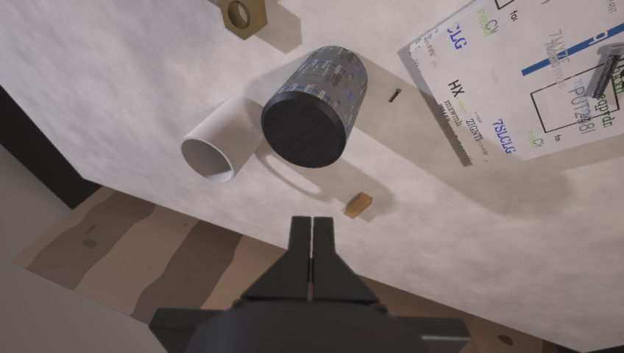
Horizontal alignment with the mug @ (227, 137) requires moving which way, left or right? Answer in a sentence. With the gripper as reference, the mug @ (227, 137) sits to the left.
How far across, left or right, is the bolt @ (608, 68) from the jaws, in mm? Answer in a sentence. For the fingers to line up with the bolt @ (608, 68), the hand should shift 206 mm right.
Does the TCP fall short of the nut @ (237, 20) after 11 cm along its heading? Yep.
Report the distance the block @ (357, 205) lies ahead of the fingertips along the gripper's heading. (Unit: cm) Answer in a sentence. To be level with the block @ (357, 205), the gripper must still advance 21.2 cm.
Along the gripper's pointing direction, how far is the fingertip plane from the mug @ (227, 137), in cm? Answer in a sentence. The gripper's remaining advance to be level with the mug @ (227, 137) is 17.3 cm.
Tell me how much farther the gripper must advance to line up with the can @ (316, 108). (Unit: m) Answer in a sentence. In the gripper's forward direction, the gap from the tips to the can @ (316, 108) measures 0.094 m.
